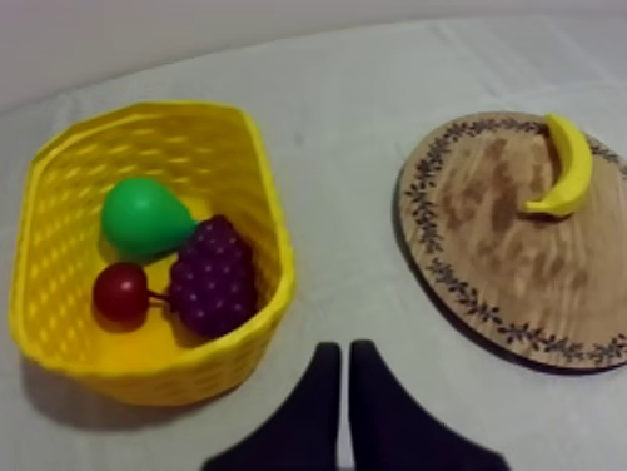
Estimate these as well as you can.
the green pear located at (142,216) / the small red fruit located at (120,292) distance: 6.5 centimetres.
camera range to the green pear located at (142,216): 38.2 centimetres.
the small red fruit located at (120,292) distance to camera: 36.1 centimetres.
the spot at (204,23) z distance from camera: 62.6 centimetres.
